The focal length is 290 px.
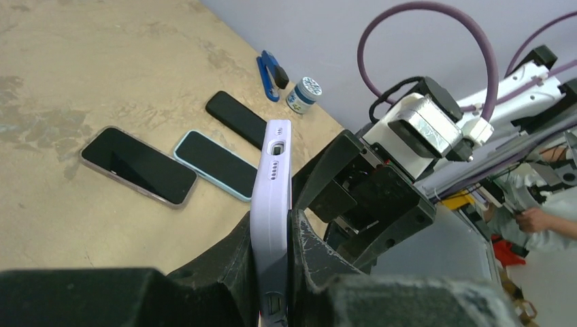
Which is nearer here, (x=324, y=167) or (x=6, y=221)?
(x=324, y=167)

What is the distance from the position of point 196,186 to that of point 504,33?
0.709 metres

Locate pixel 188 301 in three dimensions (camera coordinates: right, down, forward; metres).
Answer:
(-0.016, 0.020, 0.044)

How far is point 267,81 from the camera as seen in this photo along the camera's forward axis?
72.9cm

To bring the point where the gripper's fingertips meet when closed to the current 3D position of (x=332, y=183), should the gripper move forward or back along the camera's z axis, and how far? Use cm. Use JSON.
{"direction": "forward", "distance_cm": 11.8}

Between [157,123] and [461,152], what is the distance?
0.447 m

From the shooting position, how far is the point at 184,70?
592 millimetres

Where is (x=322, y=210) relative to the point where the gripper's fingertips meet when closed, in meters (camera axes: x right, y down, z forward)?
(0.037, 0.019, 0.143)

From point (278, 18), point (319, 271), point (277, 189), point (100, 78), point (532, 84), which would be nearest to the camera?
point (319, 271)

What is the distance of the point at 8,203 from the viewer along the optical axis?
31.6cm

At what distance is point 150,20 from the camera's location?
2.010ft

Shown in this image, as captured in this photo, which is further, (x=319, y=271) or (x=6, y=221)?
(x=6, y=221)

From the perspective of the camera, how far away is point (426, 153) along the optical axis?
0.219m

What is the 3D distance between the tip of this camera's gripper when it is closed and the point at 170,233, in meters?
0.306

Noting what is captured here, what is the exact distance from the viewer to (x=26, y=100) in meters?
0.385

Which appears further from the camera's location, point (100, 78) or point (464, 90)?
point (464, 90)

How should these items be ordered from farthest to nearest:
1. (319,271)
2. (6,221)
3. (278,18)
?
(278,18) → (6,221) → (319,271)

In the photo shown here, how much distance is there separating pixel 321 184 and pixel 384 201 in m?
0.060

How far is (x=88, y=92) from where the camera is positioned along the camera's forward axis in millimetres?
441

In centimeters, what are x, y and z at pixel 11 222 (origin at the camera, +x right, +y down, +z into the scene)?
(-30.1, 6.0, 30.9)

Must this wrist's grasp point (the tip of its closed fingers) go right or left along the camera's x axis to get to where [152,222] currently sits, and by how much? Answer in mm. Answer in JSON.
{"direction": "left", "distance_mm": 183}

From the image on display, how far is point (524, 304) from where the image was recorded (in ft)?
7.105

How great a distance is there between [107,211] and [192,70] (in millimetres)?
349

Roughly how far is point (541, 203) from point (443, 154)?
1.383 m

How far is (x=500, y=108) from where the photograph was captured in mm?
383

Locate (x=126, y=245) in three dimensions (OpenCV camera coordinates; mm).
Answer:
(-206, 98, 361)

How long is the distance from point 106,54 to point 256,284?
0.557m
